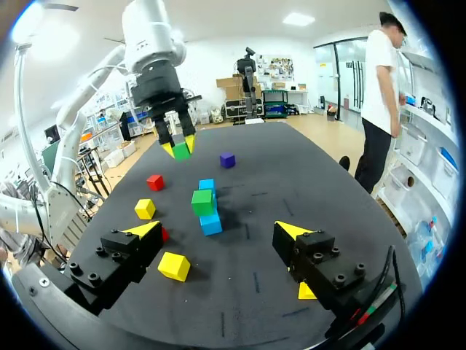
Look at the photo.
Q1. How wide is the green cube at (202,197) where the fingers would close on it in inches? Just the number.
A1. 1.3

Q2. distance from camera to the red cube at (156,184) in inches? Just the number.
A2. 13.8

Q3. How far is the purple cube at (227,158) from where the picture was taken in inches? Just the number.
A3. 15.7

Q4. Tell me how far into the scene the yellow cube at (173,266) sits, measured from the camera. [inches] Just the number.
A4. 6.3

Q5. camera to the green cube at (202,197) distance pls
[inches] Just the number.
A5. 9.1

